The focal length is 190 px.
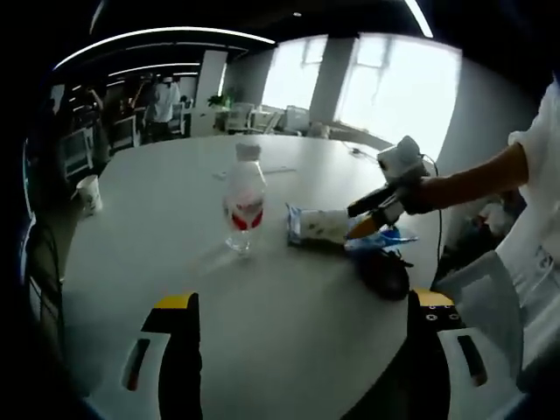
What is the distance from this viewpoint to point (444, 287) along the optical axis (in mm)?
280

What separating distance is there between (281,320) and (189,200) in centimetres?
33.7

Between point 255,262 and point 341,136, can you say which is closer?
point 255,262

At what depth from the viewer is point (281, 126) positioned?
2365 millimetres

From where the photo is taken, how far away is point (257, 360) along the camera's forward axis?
162mm

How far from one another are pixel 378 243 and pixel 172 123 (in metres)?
3.085

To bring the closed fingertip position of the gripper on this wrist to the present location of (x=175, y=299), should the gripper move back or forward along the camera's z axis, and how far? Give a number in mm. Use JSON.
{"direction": "back", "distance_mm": 43}

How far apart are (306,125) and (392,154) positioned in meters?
2.506

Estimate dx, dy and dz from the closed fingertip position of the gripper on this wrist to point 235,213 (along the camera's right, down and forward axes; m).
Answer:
(-0.079, -0.054, 0.107)

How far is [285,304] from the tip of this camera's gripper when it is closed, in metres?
0.135

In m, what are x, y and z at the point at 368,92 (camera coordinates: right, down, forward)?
(1.066, -1.883, 2.217)

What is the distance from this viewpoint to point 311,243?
0.356 meters

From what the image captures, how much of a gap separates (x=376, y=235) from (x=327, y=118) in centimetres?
316.0

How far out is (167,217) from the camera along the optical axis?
318mm

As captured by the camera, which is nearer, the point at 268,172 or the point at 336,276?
the point at 336,276

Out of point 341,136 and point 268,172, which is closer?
point 268,172

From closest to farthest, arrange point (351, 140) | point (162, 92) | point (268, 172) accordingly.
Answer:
point (268, 172), point (162, 92), point (351, 140)

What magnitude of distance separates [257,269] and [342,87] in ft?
10.590

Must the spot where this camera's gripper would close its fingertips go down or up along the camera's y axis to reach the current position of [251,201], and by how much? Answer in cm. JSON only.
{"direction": "up", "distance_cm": 6.9}

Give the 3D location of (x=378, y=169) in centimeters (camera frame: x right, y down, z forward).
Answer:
(49.6, -29.2, 105.6)

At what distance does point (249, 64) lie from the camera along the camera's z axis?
12.775 ft

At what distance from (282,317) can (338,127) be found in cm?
306.9

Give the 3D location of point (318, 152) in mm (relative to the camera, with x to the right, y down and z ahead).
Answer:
(112, -366, 1024)

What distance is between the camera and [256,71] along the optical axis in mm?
3793

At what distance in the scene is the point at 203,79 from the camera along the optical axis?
3696 mm

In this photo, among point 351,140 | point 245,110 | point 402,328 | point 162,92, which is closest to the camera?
point 402,328

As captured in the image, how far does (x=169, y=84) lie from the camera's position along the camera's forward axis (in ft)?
4.938
